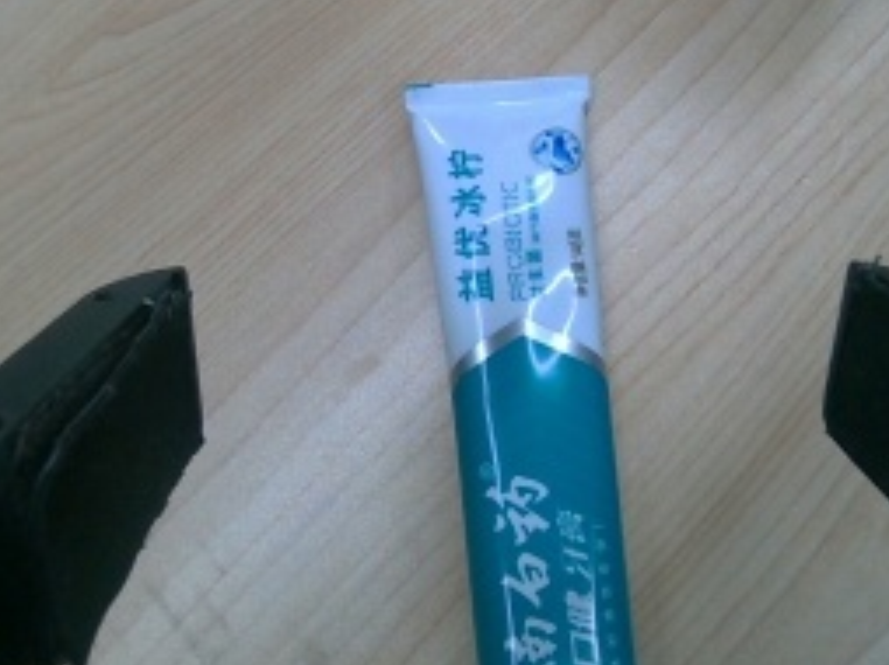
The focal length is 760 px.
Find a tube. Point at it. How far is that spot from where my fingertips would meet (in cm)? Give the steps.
Where the fingertips would meet: pixel (499, 309), depth ≈ 11.4 cm
Tube: pixel (498, 127), depth ≈ 18.4 cm
Ahead = object depth − fingertip depth = 18.4 − 11.4 = 7.0 cm
Right of the fingertips ≈ 0.6 cm
Down from the fingertips ≈ -3.9 cm
Total distance = √(ahead² + right² + down²) = √(7.0² + 0.6² + (-3.9)²) = 8.0 cm
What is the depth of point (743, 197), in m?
0.185
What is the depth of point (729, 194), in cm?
18.5
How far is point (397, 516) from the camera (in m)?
0.179
